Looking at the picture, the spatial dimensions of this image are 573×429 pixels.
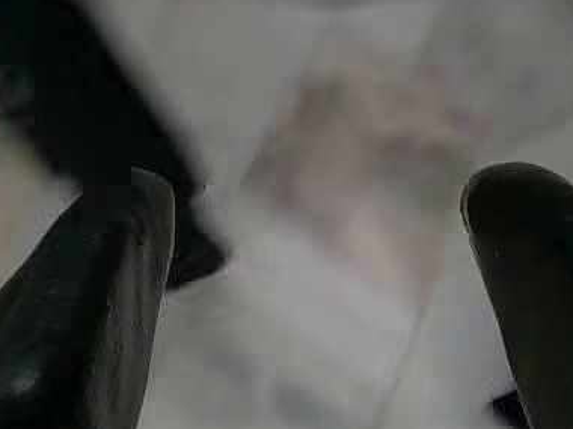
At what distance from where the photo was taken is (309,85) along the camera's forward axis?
988 millimetres

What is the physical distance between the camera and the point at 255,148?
0.950m

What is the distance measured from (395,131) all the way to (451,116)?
3.43 inches

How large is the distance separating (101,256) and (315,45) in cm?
100.0

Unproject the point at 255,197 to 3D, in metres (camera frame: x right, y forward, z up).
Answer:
(-0.045, 0.917, 0.026)

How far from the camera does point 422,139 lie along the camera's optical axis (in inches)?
36.08

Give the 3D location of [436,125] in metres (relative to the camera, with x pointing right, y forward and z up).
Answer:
(0.227, 0.921, 0.135)

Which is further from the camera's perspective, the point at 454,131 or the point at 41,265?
the point at 454,131

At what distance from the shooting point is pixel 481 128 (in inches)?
35.79

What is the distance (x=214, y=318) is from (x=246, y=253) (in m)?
0.100

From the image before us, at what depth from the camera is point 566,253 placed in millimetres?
72

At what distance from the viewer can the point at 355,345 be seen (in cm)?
81.8

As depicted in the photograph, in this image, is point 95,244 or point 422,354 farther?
point 422,354

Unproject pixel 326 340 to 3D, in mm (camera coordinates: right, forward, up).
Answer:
(53, 826, -164)

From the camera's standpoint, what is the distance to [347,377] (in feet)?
2.632

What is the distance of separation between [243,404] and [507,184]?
2.487 ft

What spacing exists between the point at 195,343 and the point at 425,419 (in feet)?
1.023

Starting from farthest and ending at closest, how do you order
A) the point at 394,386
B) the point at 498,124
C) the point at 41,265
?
the point at 498,124, the point at 394,386, the point at 41,265

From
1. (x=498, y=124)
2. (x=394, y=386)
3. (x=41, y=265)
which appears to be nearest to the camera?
(x=41, y=265)

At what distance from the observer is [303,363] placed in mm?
819

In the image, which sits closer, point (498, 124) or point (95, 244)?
point (95, 244)

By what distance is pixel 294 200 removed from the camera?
906 mm

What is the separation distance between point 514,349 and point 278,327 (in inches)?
29.86
